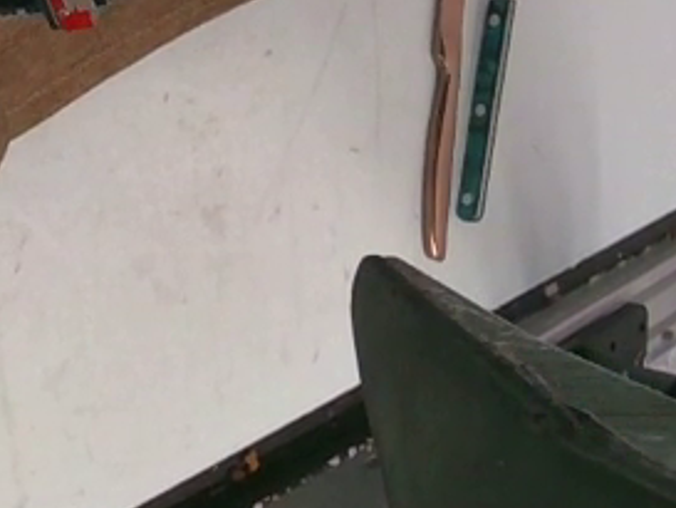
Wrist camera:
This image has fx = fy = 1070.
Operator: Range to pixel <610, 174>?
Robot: about 71.5 centimeters
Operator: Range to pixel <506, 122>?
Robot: about 60.7 centimeters
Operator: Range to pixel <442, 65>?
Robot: about 54.6 centimeters
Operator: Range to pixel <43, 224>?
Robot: about 36.6 centimeters
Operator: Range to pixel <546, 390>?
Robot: about 10.2 centimeters
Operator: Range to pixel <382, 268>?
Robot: about 14.2 centimeters
